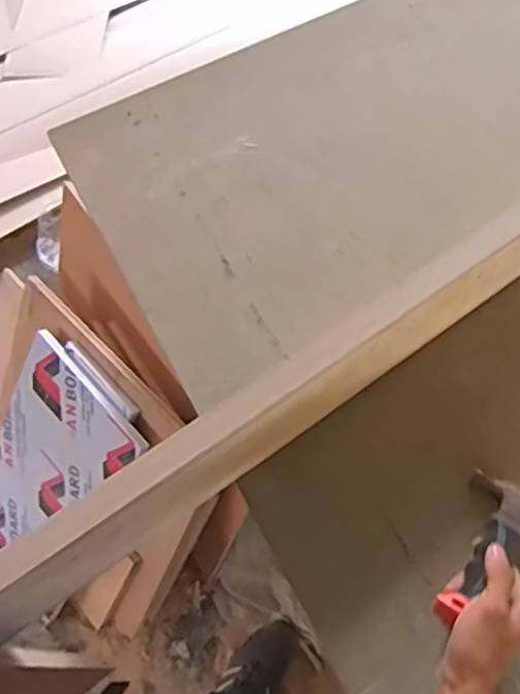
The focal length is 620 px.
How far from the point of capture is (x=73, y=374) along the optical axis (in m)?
1.18

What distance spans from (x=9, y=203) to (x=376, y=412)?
4.425ft

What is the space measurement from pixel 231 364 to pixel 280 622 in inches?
31.50

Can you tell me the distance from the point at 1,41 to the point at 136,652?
1637 mm

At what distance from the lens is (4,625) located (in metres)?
0.59

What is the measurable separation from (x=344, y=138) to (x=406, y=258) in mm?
210

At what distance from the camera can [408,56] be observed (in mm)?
860

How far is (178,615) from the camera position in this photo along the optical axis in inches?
52.93

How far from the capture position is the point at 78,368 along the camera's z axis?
117.6 cm

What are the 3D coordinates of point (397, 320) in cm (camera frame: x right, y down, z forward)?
(13.7, -2.7, 60.4)

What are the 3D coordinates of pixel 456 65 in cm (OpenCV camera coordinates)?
(28.3, -40.7, 84.2)

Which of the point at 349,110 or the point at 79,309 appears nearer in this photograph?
the point at 349,110

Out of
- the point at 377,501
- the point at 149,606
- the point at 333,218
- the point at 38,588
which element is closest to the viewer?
the point at 38,588

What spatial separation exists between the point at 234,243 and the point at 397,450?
32.0 centimetres

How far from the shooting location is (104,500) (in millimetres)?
553

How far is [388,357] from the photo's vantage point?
0.66 m

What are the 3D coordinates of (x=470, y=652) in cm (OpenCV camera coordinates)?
(16.9, 24.1, 49.1)

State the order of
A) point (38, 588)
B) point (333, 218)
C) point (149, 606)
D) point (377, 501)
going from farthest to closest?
point (149, 606) → point (333, 218) → point (377, 501) → point (38, 588)

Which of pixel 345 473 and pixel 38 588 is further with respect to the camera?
pixel 345 473

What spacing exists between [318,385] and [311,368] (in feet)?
0.07

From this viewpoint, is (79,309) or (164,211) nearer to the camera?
(164,211)

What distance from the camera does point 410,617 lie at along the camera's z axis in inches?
22.89

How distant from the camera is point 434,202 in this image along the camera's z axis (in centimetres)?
75.6
